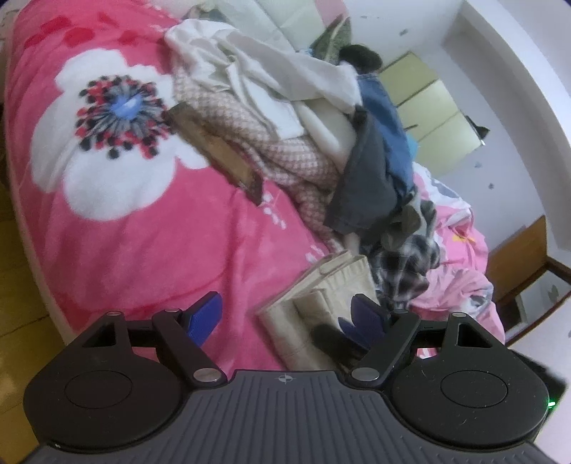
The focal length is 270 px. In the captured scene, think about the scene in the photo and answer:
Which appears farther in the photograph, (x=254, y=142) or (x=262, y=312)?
(x=254, y=142)

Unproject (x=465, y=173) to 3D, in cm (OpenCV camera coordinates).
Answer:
(187.7, -64.7, 229.5)

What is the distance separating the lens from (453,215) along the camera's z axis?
2.807ft

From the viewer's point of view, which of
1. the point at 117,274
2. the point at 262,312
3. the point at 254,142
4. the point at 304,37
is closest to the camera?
the point at 117,274

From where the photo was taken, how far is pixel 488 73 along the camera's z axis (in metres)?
1.893

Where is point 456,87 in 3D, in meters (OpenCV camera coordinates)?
(1.809, -1.569, 2.093)

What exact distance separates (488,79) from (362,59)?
7.417 feet

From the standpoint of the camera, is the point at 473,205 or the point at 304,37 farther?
the point at 473,205

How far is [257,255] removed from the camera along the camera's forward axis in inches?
10.08

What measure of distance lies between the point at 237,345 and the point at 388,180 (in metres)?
0.403

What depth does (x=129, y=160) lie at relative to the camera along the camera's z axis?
191 mm

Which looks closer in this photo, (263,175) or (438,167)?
(263,175)

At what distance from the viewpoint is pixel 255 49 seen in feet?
1.246

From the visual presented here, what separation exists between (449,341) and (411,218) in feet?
1.473

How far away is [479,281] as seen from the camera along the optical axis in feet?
2.649

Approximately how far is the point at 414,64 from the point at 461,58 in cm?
85.8

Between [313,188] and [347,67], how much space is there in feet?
0.739

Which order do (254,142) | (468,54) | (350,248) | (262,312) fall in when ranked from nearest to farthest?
1. (262,312)
2. (254,142)
3. (350,248)
4. (468,54)

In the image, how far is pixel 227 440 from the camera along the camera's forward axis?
42 millimetres

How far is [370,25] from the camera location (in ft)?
3.997

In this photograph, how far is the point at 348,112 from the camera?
17.03 inches

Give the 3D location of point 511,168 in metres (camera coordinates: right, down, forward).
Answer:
(2.444, -0.725, 2.066)

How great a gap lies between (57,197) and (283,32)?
1.040 metres
